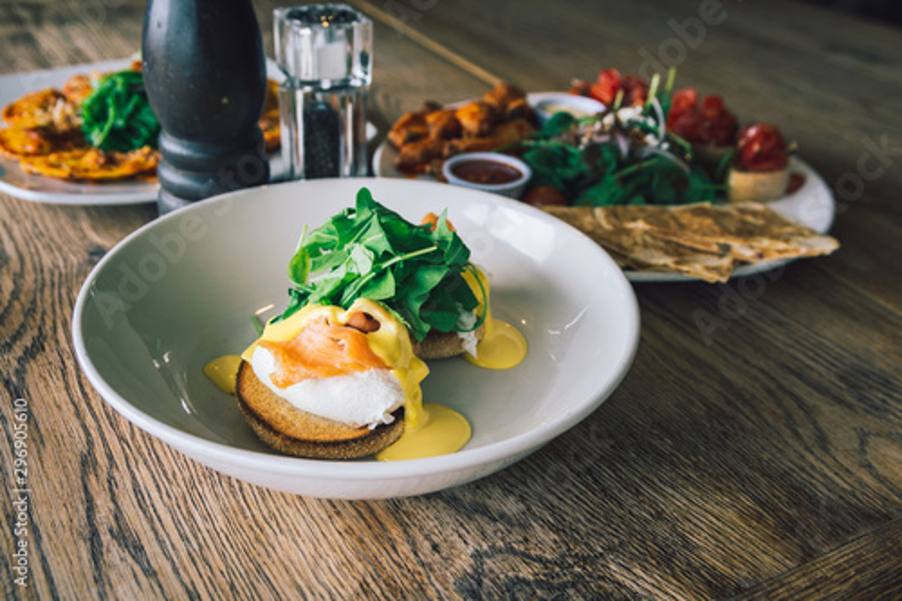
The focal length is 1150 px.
Input: What is the depth value of the green herb garnish at [385, 268] in cm?
Output: About 55 centimetres
Input: Which has the larger distance to the camera, the white plate at [246, 277] or the toasted english muffin at [307, 425]?
Output: The white plate
Input: Please compute the straight-line distance between the toasted english muffin at [307, 425] and the spot at pixel [399, 437]. Use cm.
Output: About 4 centimetres
Input: From this vantage point, how far off is the flatbread at [695, 235] in cm?
Output: About 70 centimetres
Input: please estimate depth for the spot at pixel [525, 248]
Use cm.
Output: About 64 centimetres
Input: Tell me the distance from the camera to the spot at pixel [399, 437]. Use cm.
Output: About 53 centimetres
